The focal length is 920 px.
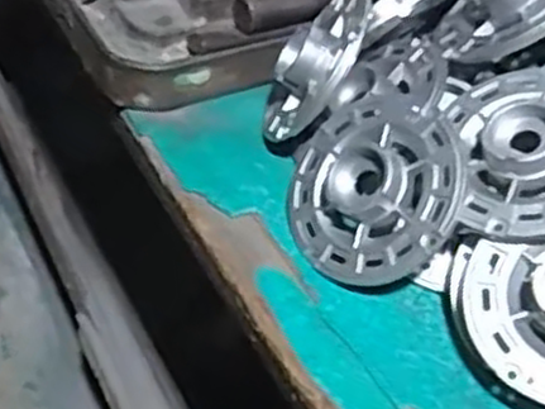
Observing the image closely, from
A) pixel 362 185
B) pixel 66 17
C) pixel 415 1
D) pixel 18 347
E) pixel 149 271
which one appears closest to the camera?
pixel 362 185

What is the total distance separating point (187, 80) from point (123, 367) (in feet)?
1.632

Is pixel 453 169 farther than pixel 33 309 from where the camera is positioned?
No

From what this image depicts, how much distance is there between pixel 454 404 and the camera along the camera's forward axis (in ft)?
1.585

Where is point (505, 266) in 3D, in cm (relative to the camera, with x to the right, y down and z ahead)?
(12.1, 3.2, 49.5)

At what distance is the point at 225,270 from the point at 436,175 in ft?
0.439

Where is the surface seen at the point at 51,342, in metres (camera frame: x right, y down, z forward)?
(-0.317, 0.198, 1.310)

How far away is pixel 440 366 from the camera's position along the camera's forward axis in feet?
1.643

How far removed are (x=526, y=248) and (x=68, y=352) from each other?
3.042 feet

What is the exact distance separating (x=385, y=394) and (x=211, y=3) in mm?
297

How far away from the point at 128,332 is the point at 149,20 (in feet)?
1.686

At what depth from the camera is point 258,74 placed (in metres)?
0.644

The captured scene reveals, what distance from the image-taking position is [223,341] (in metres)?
1.535

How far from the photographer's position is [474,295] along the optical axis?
0.491 m

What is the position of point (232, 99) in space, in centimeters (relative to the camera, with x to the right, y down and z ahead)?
(-2.9, -7.4, 65.1)

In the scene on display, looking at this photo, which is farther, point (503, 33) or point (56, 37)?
point (56, 37)

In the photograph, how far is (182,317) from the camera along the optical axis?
1.570 m

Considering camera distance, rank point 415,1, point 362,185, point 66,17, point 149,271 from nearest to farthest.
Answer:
point 362,185, point 415,1, point 66,17, point 149,271

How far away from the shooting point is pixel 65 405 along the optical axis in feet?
4.093

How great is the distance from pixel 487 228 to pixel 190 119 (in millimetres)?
230

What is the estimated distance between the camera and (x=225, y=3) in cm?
63.3

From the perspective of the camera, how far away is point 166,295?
1.583m

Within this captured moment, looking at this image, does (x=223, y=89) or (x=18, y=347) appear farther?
(x=18, y=347)
